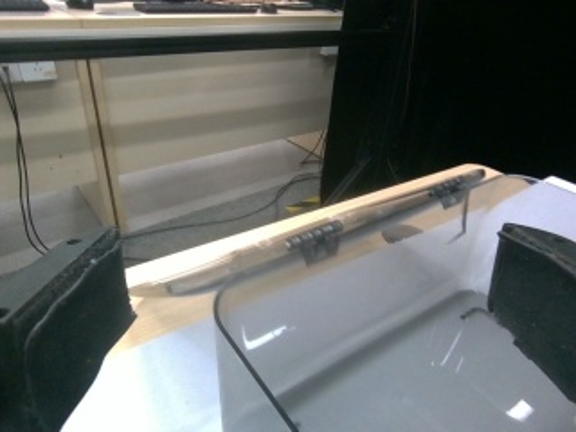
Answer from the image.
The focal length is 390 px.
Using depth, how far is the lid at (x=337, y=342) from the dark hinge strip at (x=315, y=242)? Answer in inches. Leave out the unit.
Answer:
3.9
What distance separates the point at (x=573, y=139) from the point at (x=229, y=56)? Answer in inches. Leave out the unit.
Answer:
41.3
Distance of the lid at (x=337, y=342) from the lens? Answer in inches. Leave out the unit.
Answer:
9.8
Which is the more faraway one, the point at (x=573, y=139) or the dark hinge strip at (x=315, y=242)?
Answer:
point at (x=573, y=139)
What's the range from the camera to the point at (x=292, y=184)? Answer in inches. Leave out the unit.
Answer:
73.8
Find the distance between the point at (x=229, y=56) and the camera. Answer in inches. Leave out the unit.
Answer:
53.1
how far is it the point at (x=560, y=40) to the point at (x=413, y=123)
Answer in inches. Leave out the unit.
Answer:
18.7
